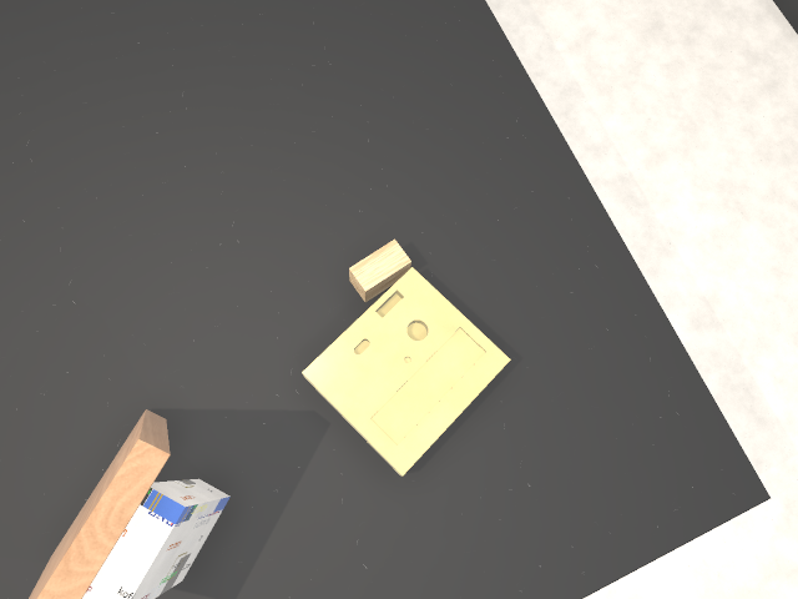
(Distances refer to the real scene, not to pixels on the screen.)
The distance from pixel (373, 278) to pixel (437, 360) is 0.118m.
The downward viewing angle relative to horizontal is 73 degrees.
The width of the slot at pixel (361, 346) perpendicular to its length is 0.010m.
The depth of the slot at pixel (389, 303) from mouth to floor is 0.014m.
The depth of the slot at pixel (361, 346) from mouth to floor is 0.008m.
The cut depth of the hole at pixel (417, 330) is 0.014m.
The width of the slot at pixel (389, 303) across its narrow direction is 0.012m.
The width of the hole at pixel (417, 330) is 0.024m.
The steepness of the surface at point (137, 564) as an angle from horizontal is 0 degrees.
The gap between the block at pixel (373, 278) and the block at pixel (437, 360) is 0.005m.
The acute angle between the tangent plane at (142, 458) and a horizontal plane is 22 degrees.
